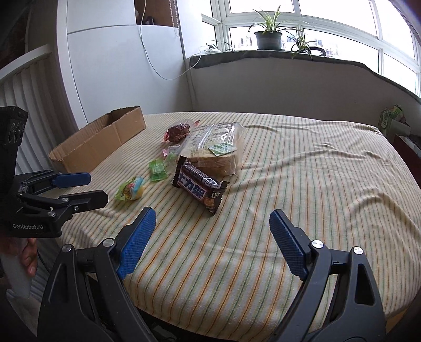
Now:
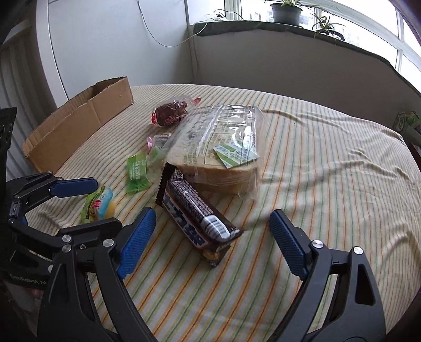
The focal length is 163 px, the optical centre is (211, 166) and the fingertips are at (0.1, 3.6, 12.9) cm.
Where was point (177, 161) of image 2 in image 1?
[186, 155]
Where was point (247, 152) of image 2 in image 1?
[230, 147]
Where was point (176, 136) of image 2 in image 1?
[184, 143]
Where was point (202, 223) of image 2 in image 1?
[202, 180]
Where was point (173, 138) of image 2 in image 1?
[182, 145]
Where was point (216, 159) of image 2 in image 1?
[210, 152]
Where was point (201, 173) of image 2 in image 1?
[201, 160]
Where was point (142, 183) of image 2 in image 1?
[162, 175]
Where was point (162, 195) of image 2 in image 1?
[178, 175]
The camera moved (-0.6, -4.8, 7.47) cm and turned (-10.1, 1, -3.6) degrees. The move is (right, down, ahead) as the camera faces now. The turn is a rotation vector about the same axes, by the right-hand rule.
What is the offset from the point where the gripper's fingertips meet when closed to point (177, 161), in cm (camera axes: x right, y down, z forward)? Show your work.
In image 1: (186, 155)
Lens distortion: small
Corrected for the turn = (186, 155) rotated by (10.1, -1, 3.6) degrees = (184, 124)
Shift in y = 124 - 161 = -37 px
Pixels from centre = 124 - 166 = -42 px
Depth = (focal length · move down - pixels from centre · move ahead) / shift = (163 · (-4.8) - (-42) · 7.47) / (-37) = (-782.4 - (-313.74)) / (-37) = -468.66 / (-37) = 12.7 cm
Right of the camera = (x - centre x) · depth / focal length = (177 - 211) · 12.7 / 163 = -2.6 cm
Down from the camera = (y - centre y) · depth / focal length = (161 - 166) · 12.7 / 163 = -0.4 cm
From the fingertips = (right, down, depth) - fingertips = (-2.6, -0.4, 12.7) - (0.1, 3.6, 12.9) = (-2.7, -4.0, -0.2) cm
Would closing now pinch that exact spot? no
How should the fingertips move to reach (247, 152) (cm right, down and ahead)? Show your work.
In image 1: (230, 147)
Lens distortion: small
Corrected for the turn = (230, 147) rotated by (10.1, -1, 3.6) degrees = (230, 118)
Shift in y = 118 - 152 = -34 px
Pixels from centre = 118 - 166 = -48 px
Depth = (focal length · move down - pixels from centre · move ahead) / shift = (163 · (-4.8) - (-48) · 7.47) / (-34) = (-782.4 - (-358.56)) / (-34) = -423.84 / (-34) = 12.5 cm
Right of the camera = (x - centre x) · depth / focal length = (247 - 211) · 12.5 / 163 = 2.8 cm
Down from the camera = (y - centre y) · depth / focal length = (152 - 166) · 12.5 / 163 = -1.1 cm
From the fingertips = (right, down, depth) - fingertips = (2.8, -1.1, 12.5) - (0.1, 3.6, 12.9) = (2.7, -4.7, -0.4) cm
Would closing now pinch that exact spot? no
